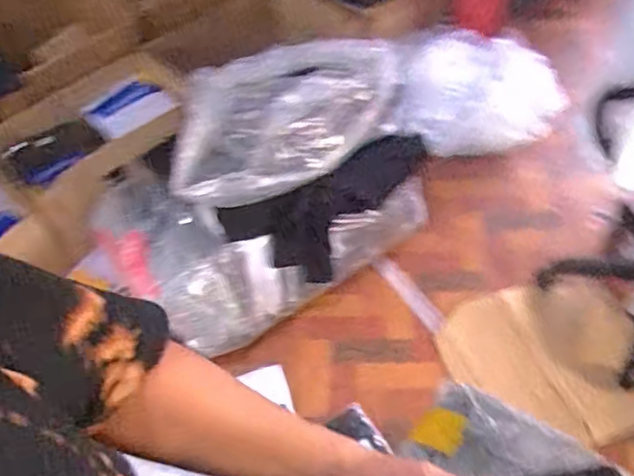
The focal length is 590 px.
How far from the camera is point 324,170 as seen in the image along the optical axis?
1.356 metres

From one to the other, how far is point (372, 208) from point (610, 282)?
25.89 inches

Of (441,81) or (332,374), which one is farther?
(441,81)

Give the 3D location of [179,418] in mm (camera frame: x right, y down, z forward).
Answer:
(-100, 132, 429)

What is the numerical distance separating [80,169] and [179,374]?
155.1cm

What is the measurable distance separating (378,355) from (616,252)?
688mm

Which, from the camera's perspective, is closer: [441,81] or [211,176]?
[211,176]

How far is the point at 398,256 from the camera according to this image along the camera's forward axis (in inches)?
64.30

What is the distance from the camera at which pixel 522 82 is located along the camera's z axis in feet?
6.475

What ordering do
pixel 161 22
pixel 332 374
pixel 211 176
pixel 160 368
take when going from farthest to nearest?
1. pixel 161 22
2. pixel 332 374
3. pixel 211 176
4. pixel 160 368

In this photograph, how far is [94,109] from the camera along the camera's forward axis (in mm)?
1975

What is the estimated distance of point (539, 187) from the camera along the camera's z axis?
68.57 inches

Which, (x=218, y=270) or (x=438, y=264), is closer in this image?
(x=218, y=270)

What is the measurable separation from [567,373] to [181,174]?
1068mm

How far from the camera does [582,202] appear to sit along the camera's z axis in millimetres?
1670

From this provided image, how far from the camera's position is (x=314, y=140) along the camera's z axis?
4.303ft

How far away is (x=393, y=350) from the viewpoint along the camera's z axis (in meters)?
1.516

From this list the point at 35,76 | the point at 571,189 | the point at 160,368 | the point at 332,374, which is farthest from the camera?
the point at 35,76

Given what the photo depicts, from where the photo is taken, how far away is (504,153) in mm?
1843

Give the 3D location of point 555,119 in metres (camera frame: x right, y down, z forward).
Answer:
(0.770, -0.383, 1.871)

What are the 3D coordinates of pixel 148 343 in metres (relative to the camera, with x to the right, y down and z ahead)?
(-0.116, 0.073, 0.410)

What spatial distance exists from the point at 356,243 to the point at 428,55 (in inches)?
26.38

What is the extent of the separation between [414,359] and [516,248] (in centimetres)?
44.0
